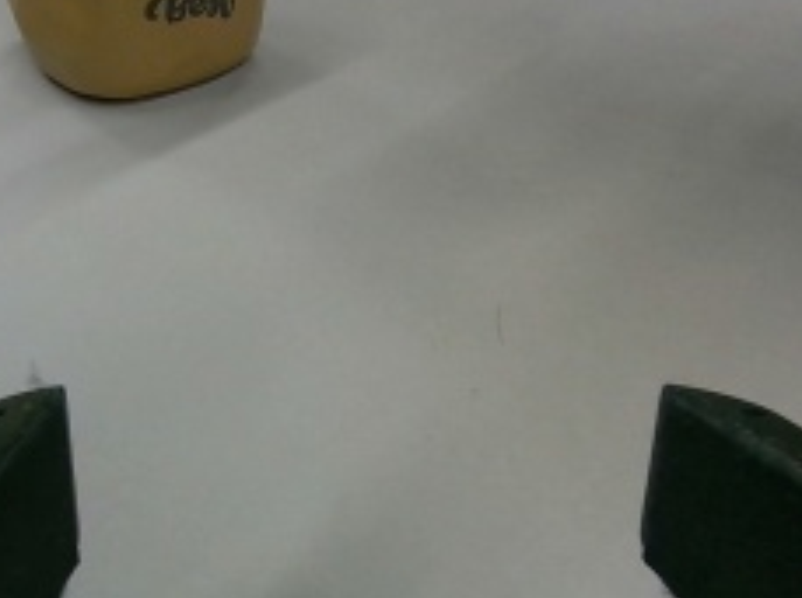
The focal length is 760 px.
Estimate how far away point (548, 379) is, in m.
0.197
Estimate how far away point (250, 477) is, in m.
0.168
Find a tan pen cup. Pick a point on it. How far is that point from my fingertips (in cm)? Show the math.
Where the fingertips would meet: pixel (366, 425), depth ≈ 11.4 cm
Tan pen cup: pixel (134, 19), depth ≈ 22.8 cm
Forward = object depth - fingertip depth = 22.8 - 11.4 = 11.4 cm
Right of the fingertips ≈ -6.0 cm
Down from the fingertips ≈ -11.5 cm
Straight-line distance = √(forward² + right² + down²) = √(11.4² + (-6.0)² + (-11.5)²) = 17.3 cm
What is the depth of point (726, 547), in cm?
8.5
